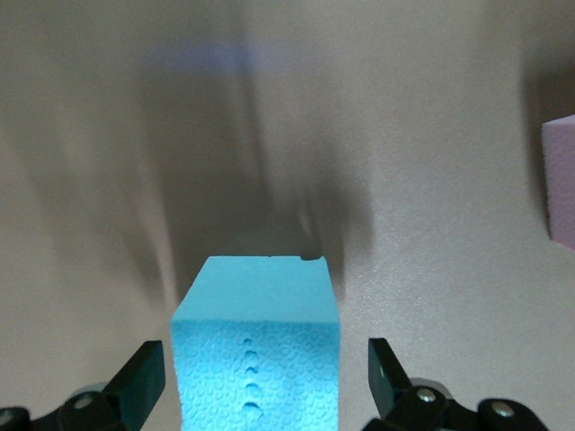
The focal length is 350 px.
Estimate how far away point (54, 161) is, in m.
0.163
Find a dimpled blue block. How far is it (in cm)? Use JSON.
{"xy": [254, 327], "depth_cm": 11.6}
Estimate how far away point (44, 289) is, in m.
0.179
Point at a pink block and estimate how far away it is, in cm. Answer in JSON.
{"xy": [560, 130], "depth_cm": 15.1}
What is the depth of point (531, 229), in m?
0.172
